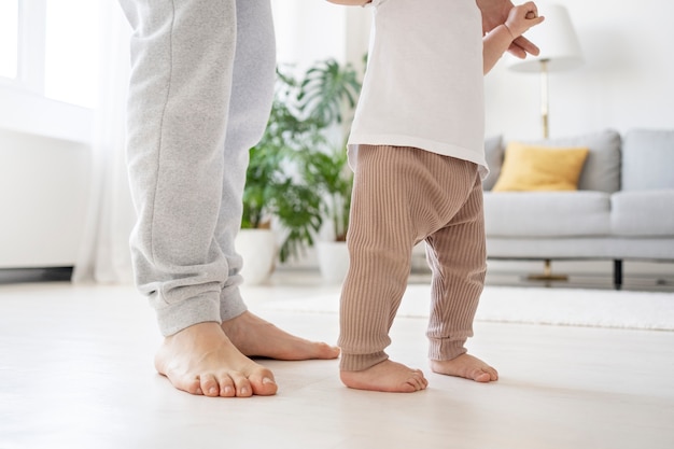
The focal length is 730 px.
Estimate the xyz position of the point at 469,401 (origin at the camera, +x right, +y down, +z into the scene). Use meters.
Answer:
(0.17, 0.23, 0.95)

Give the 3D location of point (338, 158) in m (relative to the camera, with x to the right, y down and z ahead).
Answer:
(0.01, -0.37, 4.09)

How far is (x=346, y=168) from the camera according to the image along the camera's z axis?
4602 mm

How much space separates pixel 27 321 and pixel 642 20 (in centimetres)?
384

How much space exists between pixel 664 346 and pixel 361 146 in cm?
86

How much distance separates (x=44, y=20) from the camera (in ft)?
11.5

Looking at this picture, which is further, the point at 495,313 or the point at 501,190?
the point at 501,190

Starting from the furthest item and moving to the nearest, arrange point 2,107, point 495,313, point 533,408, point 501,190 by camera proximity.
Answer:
1. point 501,190
2. point 2,107
3. point 495,313
4. point 533,408

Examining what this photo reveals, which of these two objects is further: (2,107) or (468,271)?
(2,107)

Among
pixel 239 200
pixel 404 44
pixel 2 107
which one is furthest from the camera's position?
pixel 2 107

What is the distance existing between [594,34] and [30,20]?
3.16 m

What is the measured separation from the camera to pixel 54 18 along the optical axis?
143 inches

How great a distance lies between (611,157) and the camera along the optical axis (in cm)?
393

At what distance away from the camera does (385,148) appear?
104cm

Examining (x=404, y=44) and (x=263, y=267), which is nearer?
(x=404, y=44)

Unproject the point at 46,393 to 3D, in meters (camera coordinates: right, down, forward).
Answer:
(-0.39, 0.23, 0.97)

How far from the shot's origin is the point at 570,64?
4.18 meters

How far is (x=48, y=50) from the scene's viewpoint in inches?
142

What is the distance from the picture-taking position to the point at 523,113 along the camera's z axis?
455cm

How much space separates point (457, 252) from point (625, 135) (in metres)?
3.26

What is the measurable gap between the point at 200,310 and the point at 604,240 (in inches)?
102

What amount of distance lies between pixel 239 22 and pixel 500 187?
2.83m

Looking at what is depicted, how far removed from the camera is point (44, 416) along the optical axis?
2.77 feet
